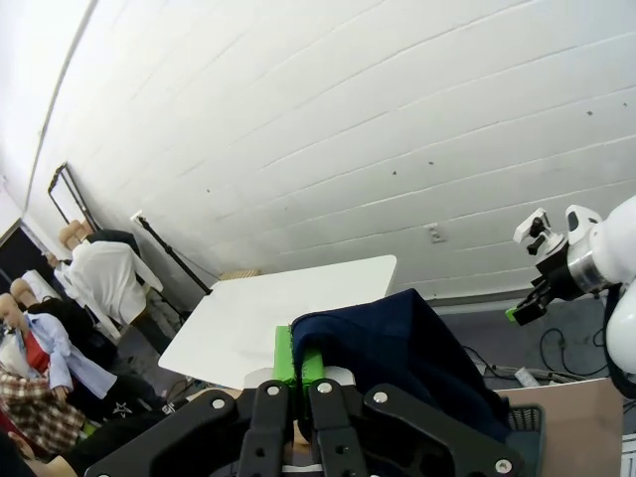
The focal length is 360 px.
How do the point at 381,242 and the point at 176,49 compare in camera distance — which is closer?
the point at 176,49

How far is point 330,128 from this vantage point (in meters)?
1.539

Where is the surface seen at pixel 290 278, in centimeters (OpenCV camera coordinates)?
(-11.7, 16.4, 154.8)

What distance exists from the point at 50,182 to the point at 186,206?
7.500ft

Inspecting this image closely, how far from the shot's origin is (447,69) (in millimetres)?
1149

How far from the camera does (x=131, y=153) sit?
224.5 cm

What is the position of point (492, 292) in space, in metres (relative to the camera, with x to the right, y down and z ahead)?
(0.977, 0.291, 1.845)

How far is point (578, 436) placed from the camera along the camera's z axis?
47.8cm

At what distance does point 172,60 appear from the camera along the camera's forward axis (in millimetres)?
1559

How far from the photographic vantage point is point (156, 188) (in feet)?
7.920

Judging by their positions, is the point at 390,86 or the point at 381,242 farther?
the point at 381,242

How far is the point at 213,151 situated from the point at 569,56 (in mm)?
1788

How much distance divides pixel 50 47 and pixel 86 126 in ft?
2.351

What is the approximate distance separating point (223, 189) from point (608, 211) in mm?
2072

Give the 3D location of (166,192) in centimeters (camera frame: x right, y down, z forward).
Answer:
(-107.5, -34.4, 239.6)

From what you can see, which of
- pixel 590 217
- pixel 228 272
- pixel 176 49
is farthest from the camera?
pixel 228 272

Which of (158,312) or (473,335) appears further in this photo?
(158,312)

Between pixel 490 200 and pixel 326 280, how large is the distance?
80.4cm

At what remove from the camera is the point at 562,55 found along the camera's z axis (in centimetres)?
91.2

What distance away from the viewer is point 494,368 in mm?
1575

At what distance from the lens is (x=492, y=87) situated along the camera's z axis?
1.124 metres

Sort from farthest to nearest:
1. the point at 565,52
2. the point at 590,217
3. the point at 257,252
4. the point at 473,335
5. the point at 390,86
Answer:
1. the point at 257,252
2. the point at 473,335
3. the point at 390,86
4. the point at 565,52
5. the point at 590,217

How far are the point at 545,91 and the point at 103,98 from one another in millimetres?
2435
